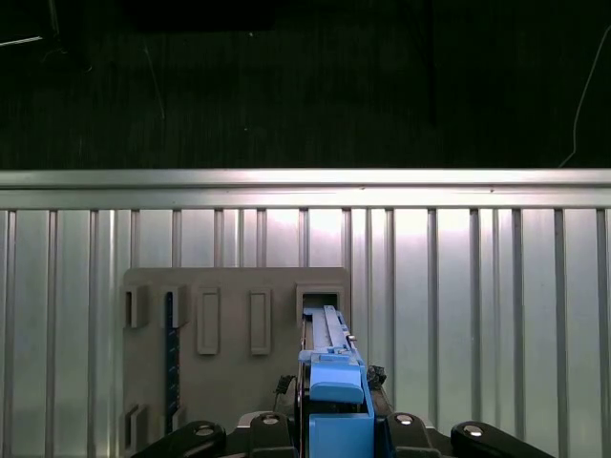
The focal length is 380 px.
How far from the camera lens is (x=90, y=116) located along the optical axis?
3.831ft

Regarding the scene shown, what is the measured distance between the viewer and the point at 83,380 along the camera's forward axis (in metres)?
0.347

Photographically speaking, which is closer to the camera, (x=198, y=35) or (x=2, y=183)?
(x=2, y=183)

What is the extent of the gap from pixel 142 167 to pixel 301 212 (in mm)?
973

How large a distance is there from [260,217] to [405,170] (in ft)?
0.464

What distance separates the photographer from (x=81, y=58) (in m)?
1.175

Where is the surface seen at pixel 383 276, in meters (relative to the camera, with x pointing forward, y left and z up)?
(0.350, -0.072, -0.040)

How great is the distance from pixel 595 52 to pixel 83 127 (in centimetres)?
161.1

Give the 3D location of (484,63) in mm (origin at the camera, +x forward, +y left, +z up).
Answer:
(1155, -551, 525)

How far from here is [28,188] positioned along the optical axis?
1.158 feet

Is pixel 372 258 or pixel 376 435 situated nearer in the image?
pixel 376 435

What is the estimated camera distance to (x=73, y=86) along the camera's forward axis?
1171 millimetres

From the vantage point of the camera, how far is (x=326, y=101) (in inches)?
45.43

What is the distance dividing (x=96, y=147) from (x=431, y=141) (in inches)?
40.55

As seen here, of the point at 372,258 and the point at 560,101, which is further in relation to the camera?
the point at 560,101

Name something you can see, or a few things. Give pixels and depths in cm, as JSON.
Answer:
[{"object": "fixture plate", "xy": [240, 316], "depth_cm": 33.6}, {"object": "disk", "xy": [334, 386], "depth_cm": 11.7}]

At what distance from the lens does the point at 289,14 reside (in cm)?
116.6

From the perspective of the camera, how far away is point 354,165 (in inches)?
45.22
